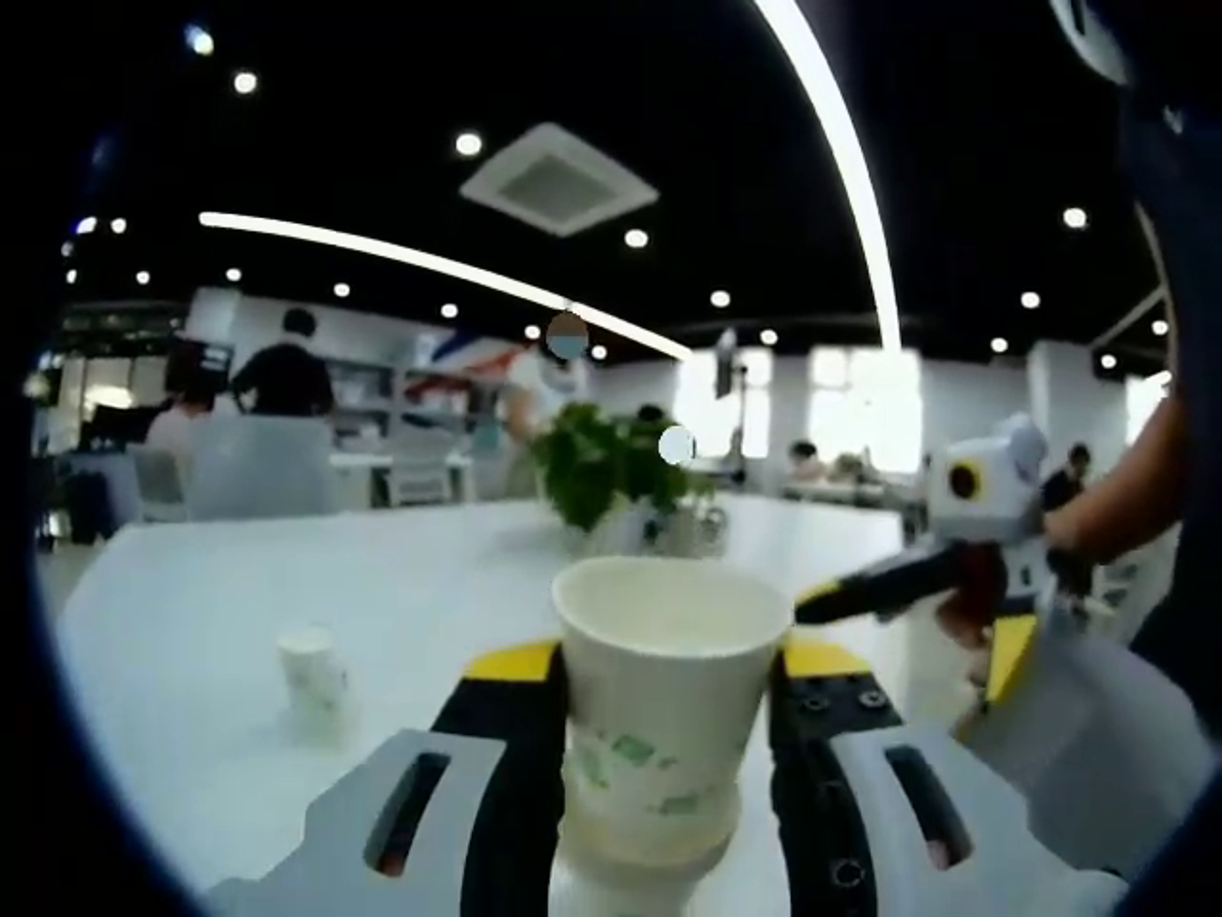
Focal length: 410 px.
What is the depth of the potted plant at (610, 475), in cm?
78.7
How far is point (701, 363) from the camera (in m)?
5.930
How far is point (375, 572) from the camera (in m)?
0.527
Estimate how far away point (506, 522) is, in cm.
103.0
